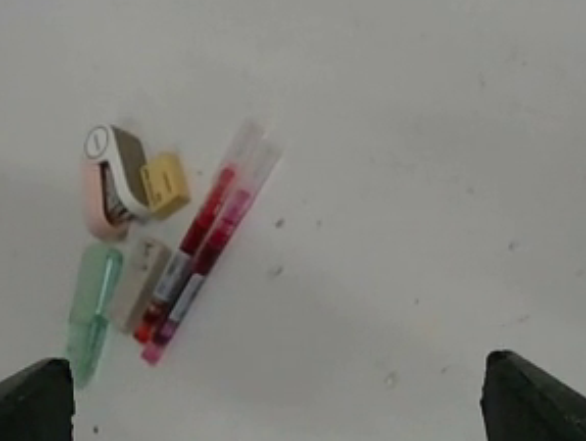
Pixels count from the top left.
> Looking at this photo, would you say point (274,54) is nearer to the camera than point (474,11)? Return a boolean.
False
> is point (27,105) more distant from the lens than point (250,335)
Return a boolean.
True
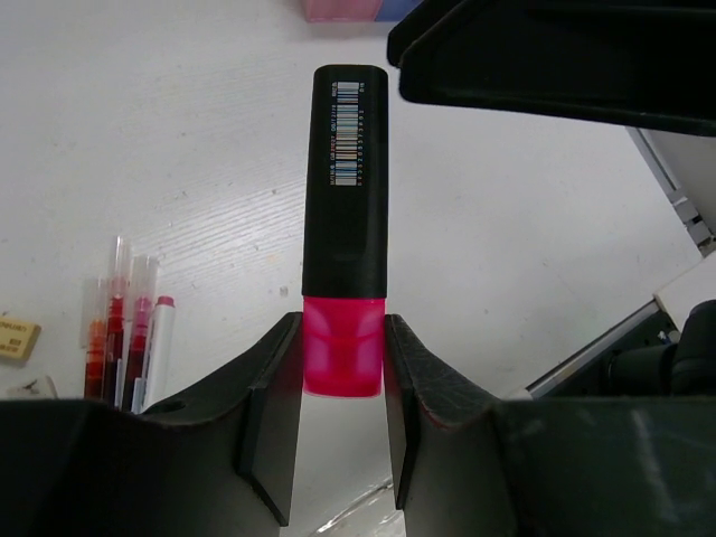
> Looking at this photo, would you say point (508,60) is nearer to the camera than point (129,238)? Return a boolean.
True
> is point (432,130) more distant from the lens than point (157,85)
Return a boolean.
True
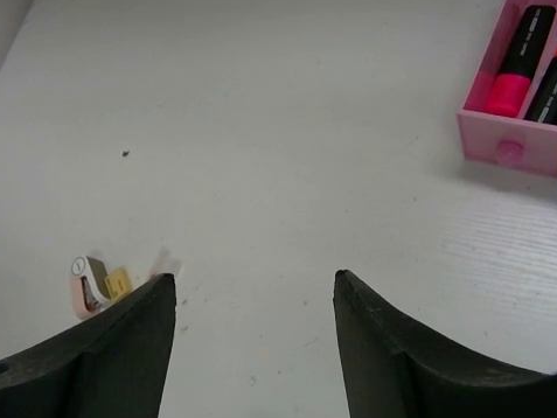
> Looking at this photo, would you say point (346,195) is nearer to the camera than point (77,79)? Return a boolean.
True
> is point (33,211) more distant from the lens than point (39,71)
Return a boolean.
False
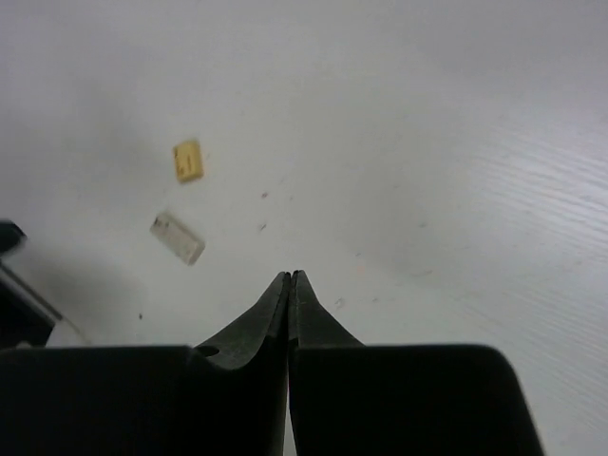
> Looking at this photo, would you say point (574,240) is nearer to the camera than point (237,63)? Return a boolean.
True
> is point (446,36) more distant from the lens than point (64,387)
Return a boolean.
True
